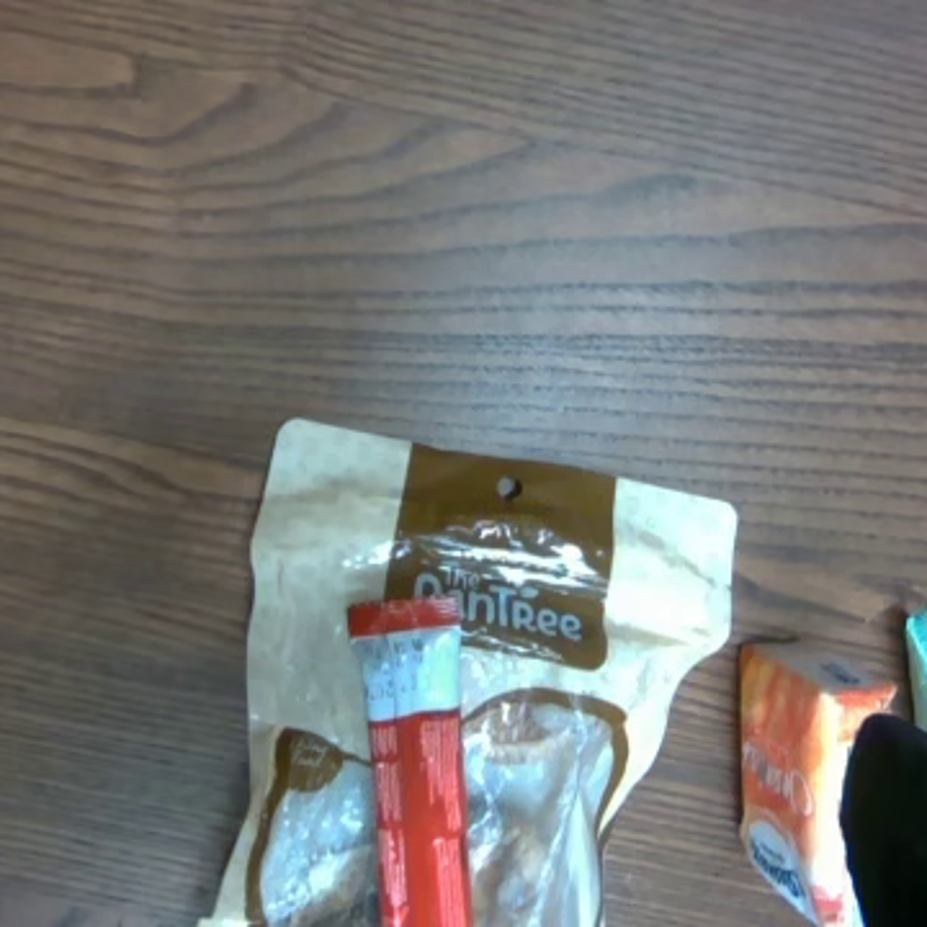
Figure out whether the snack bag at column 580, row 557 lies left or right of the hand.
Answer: right
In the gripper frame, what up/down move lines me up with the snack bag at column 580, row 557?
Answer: Down 7.1 cm
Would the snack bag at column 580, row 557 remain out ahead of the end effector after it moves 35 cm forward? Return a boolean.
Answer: False
